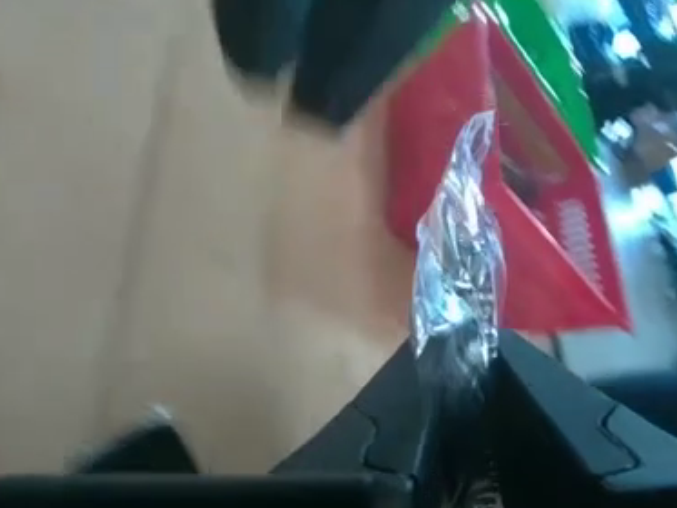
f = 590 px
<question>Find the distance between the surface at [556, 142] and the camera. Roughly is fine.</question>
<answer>about 13 inches</answer>
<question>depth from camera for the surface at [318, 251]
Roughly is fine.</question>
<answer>about 8 inches</answer>
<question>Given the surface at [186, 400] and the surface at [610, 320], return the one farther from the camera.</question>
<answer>the surface at [610, 320]</answer>
